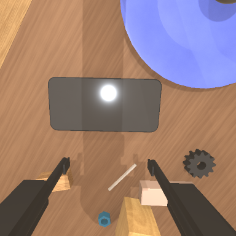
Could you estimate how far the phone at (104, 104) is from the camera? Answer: 0.206 metres
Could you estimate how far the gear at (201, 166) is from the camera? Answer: 0.235 metres
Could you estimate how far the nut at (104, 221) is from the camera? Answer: 0.248 metres
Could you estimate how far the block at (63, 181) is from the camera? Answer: 0.213 metres
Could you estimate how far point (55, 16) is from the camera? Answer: 0.188 metres
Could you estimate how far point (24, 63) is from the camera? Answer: 0.196 metres
